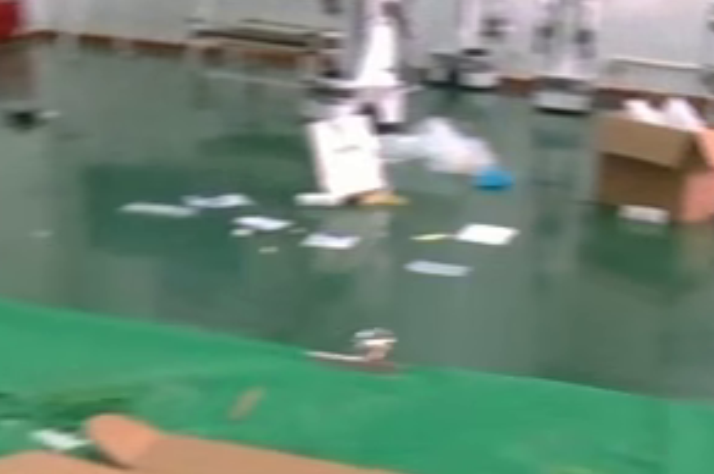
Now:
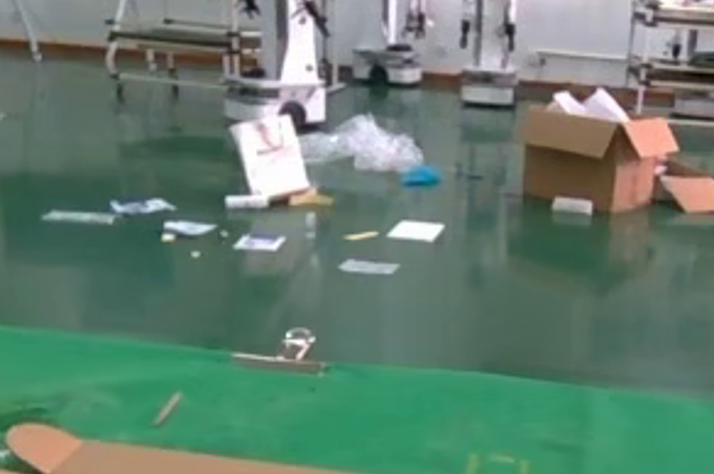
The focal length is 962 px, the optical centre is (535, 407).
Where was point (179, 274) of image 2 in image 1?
[251, 269]
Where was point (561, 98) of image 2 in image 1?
[635, 106]
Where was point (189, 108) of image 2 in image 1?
[267, 106]
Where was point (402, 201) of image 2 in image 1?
[473, 204]
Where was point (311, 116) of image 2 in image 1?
[387, 116]
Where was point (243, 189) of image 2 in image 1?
[316, 187]
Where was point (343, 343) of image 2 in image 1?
[412, 344]
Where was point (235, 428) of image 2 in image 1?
[311, 428]
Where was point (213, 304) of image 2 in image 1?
[284, 299]
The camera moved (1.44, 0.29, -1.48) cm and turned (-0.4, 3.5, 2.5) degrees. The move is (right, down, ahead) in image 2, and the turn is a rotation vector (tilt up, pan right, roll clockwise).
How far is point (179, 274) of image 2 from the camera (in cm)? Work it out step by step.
Match in image 1: (251, 269)
Lens distortion: small
Without the rotation = (251, 269) rotated by (0.4, -3.5, -2.5) degrees = (179, 273)
Disparity in y = 273 - 274 = -1 px, too small to triangulate
Depth by eye ≈ 319.7 cm
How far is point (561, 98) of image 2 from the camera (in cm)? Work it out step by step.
Match in image 1: (635, 106)
Lens distortion: small
Without the rotation = (635, 106) rotated by (0.4, -3.5, -2.5) degrees = (563, 97)
Disparity in x = 563 - 561 = 2 px, too small to triangulate
Depth by eye ≈ 427.3 cm
